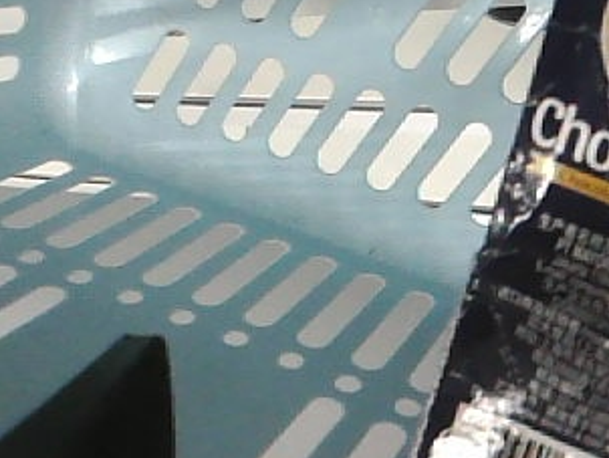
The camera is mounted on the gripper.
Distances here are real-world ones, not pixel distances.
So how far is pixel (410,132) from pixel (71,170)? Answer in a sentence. The distance from pixel (410,132) to pixel (71,170) is 12.0 cm.
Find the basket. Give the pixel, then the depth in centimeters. (77,210), 32.1 cm
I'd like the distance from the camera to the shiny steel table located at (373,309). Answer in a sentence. I can't spot any shiny steel table.
